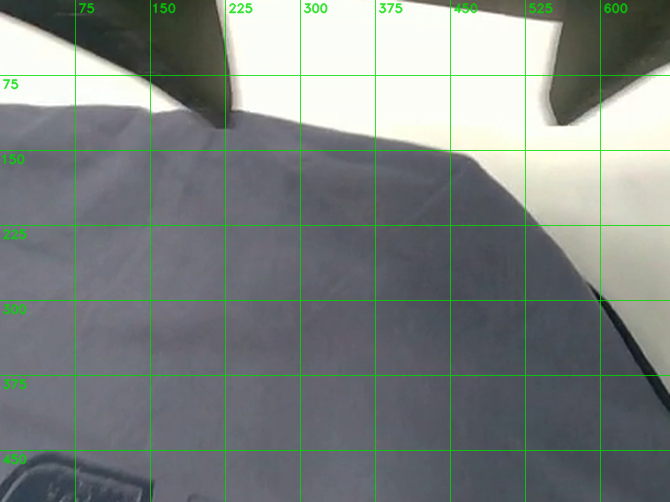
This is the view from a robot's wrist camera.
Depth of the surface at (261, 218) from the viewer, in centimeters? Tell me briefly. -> 18.9 centimeters, roughly.
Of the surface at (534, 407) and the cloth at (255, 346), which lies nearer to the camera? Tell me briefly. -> Pretty sure it's the surface at (534, 407).
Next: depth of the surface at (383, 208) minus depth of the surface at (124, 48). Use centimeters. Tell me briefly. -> The surface at (383, 208) is 8.0 centimeters farther back.
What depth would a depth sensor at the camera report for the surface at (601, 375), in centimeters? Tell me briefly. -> The surface at (601, 375) sits about 14.7 centimeters away.
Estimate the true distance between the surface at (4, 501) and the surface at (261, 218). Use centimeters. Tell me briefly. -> That's roughly 10.2 centimeters.
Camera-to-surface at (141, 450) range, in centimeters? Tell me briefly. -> I'd say 18.3 centimeters.
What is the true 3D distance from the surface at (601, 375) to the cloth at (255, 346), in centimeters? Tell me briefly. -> It's about 8.7 centimeters.
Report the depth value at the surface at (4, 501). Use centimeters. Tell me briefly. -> About 19.3 centimeters from the camera.
